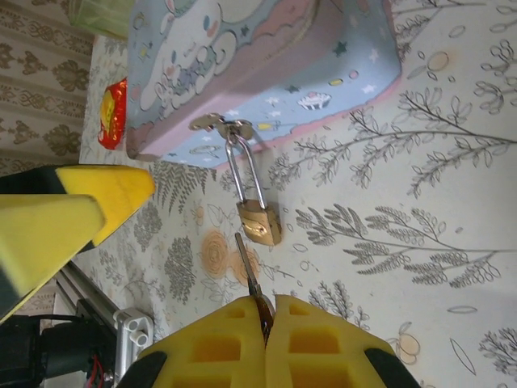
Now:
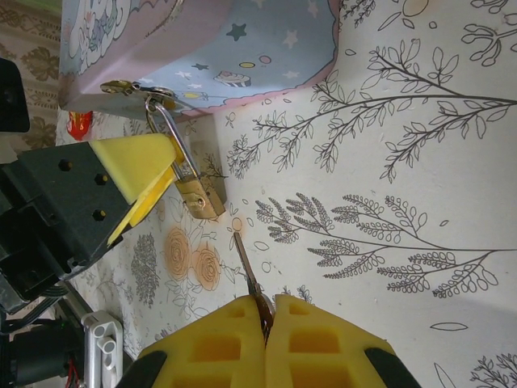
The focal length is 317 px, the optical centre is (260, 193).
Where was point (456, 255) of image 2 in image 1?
[468, 255]
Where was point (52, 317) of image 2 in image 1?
[76, 315]
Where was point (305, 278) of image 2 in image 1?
[341, 274]
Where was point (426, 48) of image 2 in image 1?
[446, 96]
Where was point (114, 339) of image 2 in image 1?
[146, 333]
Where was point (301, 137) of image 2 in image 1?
[339, 159]
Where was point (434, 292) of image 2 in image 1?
[450, 283]
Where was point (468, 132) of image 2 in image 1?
[478, 162]
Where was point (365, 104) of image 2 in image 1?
[395, 135]
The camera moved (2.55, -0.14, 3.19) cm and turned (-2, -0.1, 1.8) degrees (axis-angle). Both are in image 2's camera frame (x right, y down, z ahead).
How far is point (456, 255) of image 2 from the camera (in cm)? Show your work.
Same point in image 1: (468, 255)
Lens distortion: small
With the camera's turn undone = (468, 255) rotated by (2, 0.1, -1.8) degrees = (469, 237)
Disparity in y = 237 − 255 = -18 px
Pixels from centre = 237 − 193 = 44 px
Depth = (focal length × move down − pixels from centre × move ahead) / disparity = (317 × (-0.14) − 44 × 3.19) / (-18) = (-44.38 − 140.36) / (-18) = -184.74 / (-18) = 10.3 cm
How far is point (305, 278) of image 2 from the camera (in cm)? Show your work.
Same point in image 1: (341, 274)
Lens distortion: small
With the camera's turn undone = (341, 274) rotated by (2, 0.1, -1.8) degrees = (343, 260)
Disparity in x = 343 − 305 = 38 px
Pixels from centre = 343 − 260 = 83 px
Depth = (focal length × move right − pixels from centre × move ahead) / disparity = (317 × 2.55 − 83 × 3.19) / 38 = (808.35 − 264.77) / 38 = 543.58 / 38 = 14.3 cm
